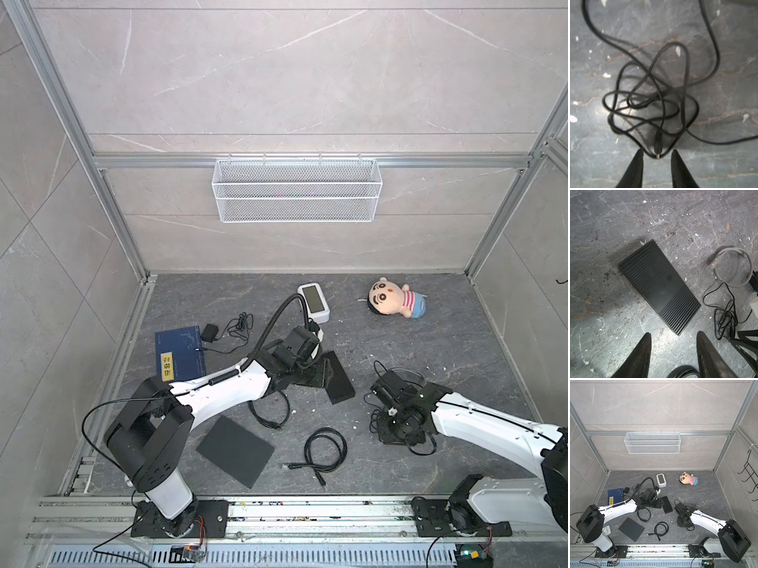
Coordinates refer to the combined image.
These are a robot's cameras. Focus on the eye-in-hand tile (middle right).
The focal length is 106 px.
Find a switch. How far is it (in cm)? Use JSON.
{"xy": [659, 287], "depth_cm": 16.6}
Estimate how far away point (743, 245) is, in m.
0.317
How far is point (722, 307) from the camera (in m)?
0.256
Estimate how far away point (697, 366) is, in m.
0.211
